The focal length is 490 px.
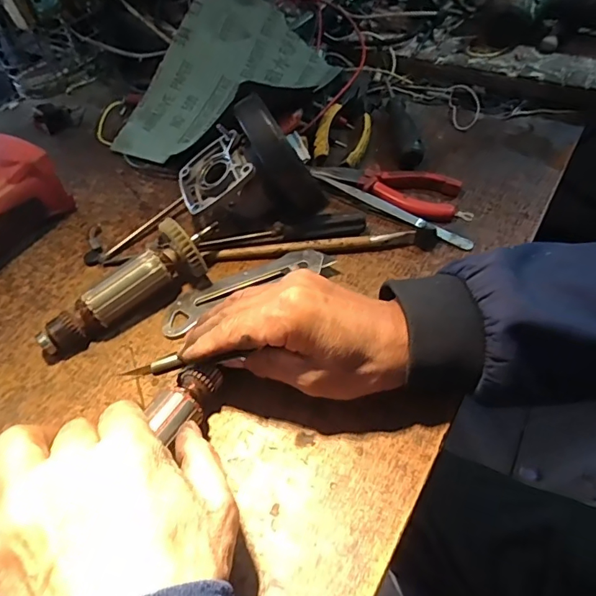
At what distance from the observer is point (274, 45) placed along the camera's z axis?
1.757 feet

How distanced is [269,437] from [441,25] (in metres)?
0.535

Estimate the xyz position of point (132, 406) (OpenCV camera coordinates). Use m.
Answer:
(-0.085, 0.056, 0.249)

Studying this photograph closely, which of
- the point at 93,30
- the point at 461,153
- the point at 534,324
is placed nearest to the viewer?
the point at 534,324

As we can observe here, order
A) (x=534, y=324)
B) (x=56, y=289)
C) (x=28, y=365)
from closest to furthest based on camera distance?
(x=534, y=324) < (x=28, y=365) < (x=56, y=289)

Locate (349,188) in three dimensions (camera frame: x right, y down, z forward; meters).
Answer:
(0.046, -0.098, 0.434)

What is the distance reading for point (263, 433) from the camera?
308 millimetres

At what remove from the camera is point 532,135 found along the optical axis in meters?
0.495

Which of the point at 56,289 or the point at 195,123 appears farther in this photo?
the point at 195,123

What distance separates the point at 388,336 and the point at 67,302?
0.257 m

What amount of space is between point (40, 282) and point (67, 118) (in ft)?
0.809

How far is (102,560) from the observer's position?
18.9 cm

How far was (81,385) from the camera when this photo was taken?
1.102 ft

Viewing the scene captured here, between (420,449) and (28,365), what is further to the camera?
(28,365)

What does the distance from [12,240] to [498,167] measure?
44.4cm

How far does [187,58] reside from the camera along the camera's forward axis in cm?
53.5

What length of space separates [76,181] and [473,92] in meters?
0.424

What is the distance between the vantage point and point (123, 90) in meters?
0.595

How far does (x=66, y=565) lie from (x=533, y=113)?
0.558m

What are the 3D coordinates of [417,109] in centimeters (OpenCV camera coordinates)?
(13.4, -21.1, 54.4)

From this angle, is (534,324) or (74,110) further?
(74,110)

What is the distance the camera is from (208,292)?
1.244 ft

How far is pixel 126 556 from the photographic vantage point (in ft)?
0.625
